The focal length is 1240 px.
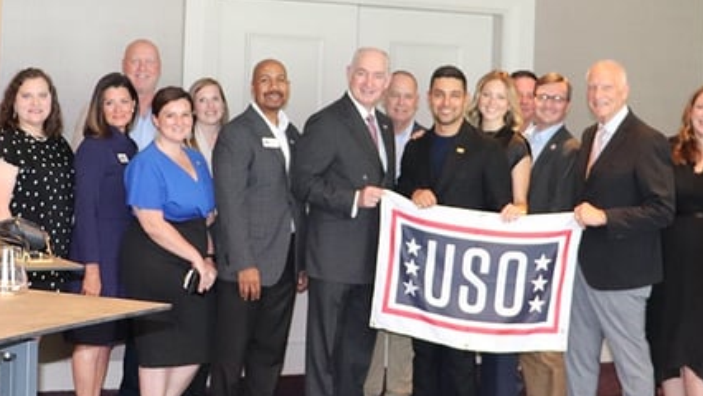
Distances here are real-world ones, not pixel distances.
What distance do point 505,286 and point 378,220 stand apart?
2.05 feet

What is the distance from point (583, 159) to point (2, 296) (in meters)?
2.47

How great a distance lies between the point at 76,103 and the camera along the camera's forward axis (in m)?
6.55

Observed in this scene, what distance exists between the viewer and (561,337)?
16.3 feet

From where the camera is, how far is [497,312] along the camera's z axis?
16.3 ft

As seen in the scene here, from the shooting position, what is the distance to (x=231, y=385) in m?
5.20

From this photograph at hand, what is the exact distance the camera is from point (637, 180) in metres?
4.93

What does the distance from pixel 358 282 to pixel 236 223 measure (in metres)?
0.56

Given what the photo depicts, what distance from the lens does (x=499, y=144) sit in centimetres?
522

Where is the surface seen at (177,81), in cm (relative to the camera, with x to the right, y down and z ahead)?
(-94, -63, 669)

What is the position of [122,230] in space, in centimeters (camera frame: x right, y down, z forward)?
(-96, 13, 525)

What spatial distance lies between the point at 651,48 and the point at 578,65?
1.84 feet

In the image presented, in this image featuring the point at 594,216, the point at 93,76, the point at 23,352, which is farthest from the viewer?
the point at 93,76

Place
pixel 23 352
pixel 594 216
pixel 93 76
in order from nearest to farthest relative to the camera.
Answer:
pixel 23 352, pixel 594 216, pixel 93 76

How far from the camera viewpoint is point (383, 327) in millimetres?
5102

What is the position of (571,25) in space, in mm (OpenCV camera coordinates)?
(1369, -1072, 7686)

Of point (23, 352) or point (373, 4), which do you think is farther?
point (373, 4)

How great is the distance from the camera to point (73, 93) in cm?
652

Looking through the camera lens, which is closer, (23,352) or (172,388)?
(23,352)

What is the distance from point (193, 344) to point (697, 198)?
2127 mm

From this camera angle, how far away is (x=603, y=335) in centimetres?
521

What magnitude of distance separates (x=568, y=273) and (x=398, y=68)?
2673mm
